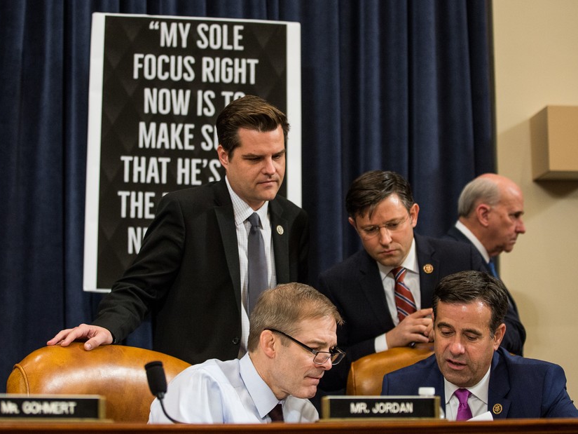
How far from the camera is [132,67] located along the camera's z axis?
11.7 ft

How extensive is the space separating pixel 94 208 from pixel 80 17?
1.01 m

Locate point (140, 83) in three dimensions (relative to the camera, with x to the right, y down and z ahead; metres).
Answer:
(-0.70, -0.63, 3.57)

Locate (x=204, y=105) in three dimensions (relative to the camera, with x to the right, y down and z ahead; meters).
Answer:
(-0.40, -0.53, 3.60)

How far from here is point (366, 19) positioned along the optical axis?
3959 millimetres

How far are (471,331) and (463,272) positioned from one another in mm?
227

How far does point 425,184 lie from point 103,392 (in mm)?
2251

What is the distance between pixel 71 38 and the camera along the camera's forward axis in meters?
3.76

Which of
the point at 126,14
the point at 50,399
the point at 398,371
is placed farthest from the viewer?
the point at 126,14

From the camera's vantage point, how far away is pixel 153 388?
5.26 ft

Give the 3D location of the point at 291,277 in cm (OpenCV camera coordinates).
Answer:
(1, 24, 299)

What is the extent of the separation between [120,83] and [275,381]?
6.41 ft

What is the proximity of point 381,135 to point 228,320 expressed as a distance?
63.3 inches

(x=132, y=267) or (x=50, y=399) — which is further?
(x=132, y=267)

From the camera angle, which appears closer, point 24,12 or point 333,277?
point 333,277

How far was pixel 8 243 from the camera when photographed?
11.9ft

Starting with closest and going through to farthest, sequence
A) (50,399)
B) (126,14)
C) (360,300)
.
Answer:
(50,399)
(360,300)
(126,14)

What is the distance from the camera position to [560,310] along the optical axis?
3.96m

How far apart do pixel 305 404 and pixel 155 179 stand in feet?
5.34

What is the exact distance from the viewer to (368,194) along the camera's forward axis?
293 centimetres

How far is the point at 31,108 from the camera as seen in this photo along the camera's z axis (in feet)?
12.3

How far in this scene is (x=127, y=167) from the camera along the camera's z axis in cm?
349
